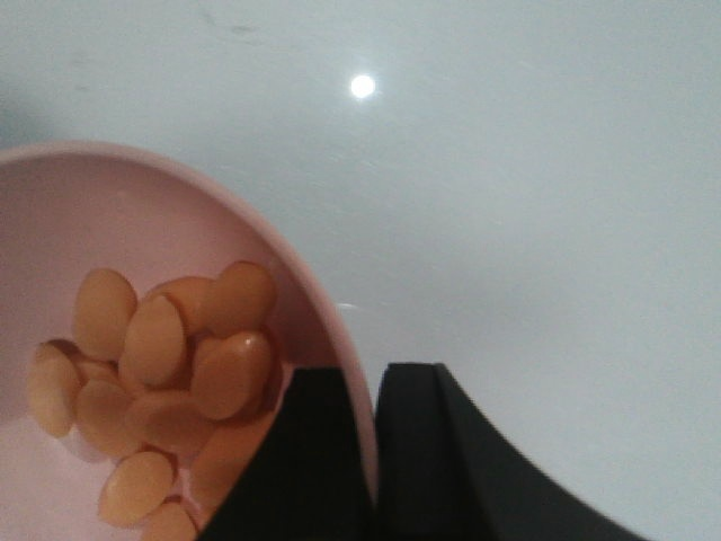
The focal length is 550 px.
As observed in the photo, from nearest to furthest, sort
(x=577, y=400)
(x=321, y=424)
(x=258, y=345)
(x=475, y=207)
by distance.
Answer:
(x=321, y=424) → (x=258, y=345) → (x=577, y=400) → (x=475, y=207)

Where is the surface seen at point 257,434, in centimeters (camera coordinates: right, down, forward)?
(-2.7, 4.8, 15.3)

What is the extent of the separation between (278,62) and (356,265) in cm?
11.5

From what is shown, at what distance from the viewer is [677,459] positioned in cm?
21.8

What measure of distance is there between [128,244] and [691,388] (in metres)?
0.214

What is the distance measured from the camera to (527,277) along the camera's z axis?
240 mm

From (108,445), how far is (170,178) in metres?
0.081

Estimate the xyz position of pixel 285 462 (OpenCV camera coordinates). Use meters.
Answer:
(-0.011, 0.033, 0.089)

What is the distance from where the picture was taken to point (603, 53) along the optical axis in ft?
0.838

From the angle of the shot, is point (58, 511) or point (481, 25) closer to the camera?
point (58, 511)

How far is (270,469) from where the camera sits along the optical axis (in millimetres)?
87

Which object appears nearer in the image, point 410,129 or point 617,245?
point 617,245

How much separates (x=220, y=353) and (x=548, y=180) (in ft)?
0.547

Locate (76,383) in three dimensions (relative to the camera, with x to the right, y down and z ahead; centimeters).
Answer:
(-8.0, 3.6, 15.9)

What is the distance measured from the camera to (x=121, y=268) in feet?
0.493

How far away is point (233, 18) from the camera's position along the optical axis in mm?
294

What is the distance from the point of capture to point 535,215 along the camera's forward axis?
24.5cm

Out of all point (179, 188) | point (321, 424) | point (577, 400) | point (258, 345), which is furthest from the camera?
point (577, 400)

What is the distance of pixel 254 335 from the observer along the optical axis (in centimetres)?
15.0

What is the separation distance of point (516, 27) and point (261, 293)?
0.196 m

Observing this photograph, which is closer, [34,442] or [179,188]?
[179,188]

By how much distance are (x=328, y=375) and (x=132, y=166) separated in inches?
2.47

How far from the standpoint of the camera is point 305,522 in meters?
0.075
